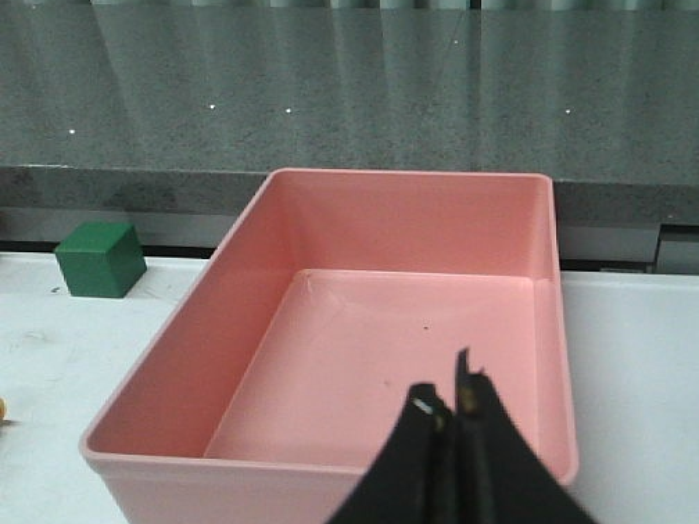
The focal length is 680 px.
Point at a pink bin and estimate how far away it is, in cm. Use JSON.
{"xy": [343, 290], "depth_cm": 60.1}
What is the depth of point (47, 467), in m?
0.45
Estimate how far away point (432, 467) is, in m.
0.09
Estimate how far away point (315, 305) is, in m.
0.58
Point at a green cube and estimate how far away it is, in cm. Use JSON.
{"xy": [100, 258], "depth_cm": 58.3}
